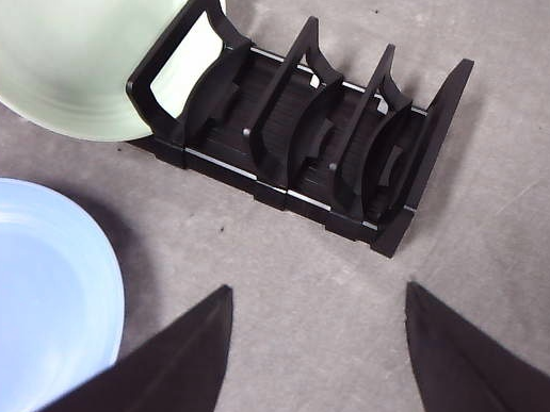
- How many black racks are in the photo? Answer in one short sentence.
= There is one black rack.
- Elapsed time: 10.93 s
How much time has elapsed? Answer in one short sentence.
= The elapsed time is 10.93 s.
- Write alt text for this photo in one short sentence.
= A black rack and two pale dishes on a grey surface, seen from above a gripper.
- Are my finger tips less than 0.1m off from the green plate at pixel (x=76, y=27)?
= no
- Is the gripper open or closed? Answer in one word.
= Open
